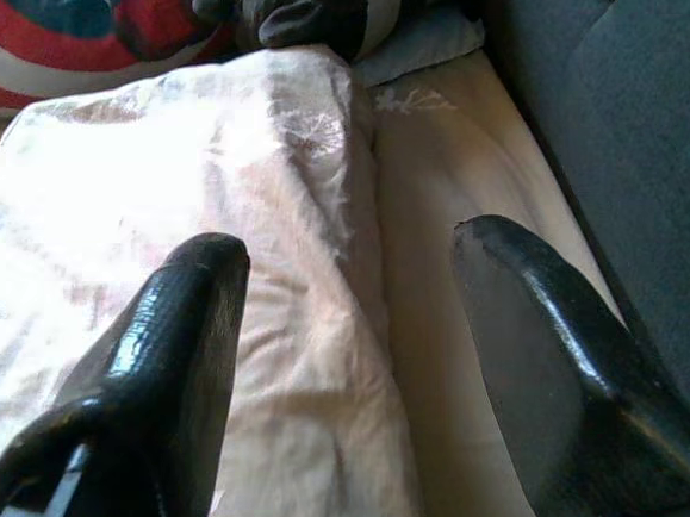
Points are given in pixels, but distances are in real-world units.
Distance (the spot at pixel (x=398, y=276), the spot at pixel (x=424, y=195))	0.108 meters
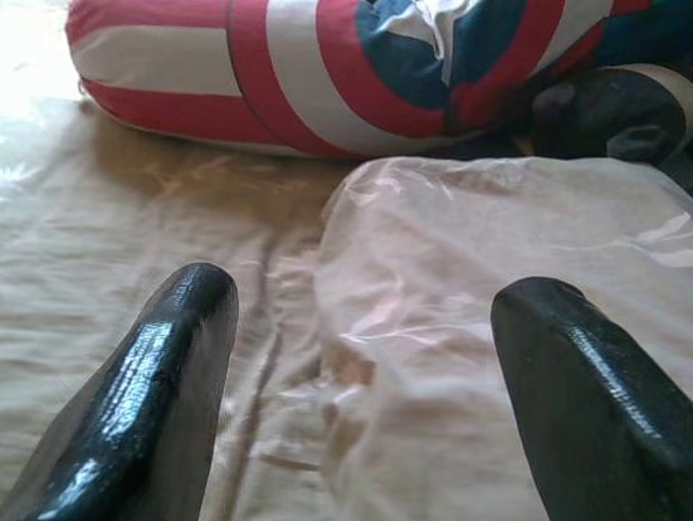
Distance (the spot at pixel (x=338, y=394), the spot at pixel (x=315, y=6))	0.455 meters
